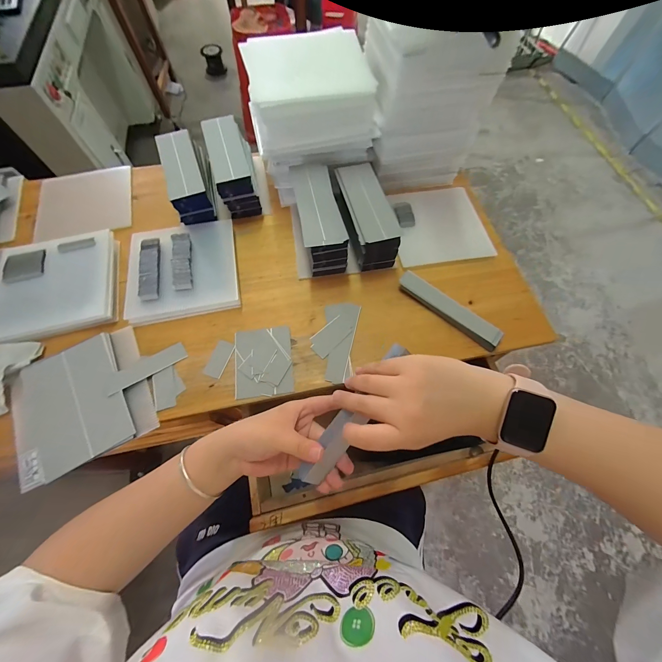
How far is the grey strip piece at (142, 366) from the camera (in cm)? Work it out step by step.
Edge pixels: (107, 388), (184, 347)
Actual size ≈ 11.6 cm
Size in pixels = √((184 - 107)² + (388 - 347)²) = 87 px
Focal length ≈ 290 px
Depth = focal length × actual size / size in pixels = 290 × 11.6 / 87 = 38.7 cm
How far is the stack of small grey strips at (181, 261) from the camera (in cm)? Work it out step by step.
Edge pixels: (181, 232), (182, 291)
Actual size ≈ 8.8 cm
Size in pixels = √((182 - 181)² + (291 - 232)²) = 59 px
Depth = focal length × actual size / size in pixels = 290 × 8.8 / 59 = 43.3 cm
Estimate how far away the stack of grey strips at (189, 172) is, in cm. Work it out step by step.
Edge pixels: (168, 132), (198, 223)
Actual size ≈ 16.1 cm
Size in pixels = √((198 - 168)² + (223 - 132)²) = 96 px
Depth = focal length × actual size / size in pixels = 290 × 16.1 / 96 = 48.6 cm
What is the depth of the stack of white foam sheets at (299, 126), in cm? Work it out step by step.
Edge pixels: (261, 37), (290, 205)
Actual size ≈ 27.4 cm
Size in pixels = √((290 - 261)² + (205 - 37)²) = 170 px
Depth = focal length × actual size / size in pixels = 290 × 27.4 / 170 = 46.7 cm
